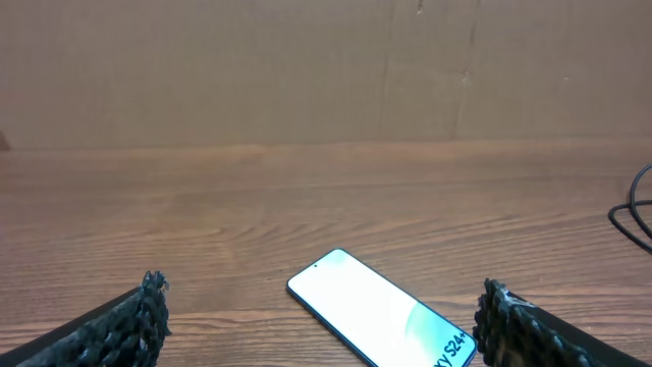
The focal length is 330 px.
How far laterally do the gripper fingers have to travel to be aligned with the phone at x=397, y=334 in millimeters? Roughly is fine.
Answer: right: 58
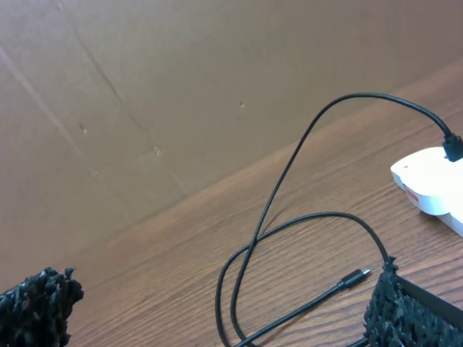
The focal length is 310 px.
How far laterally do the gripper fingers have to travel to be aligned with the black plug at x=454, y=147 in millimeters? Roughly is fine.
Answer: right: 199
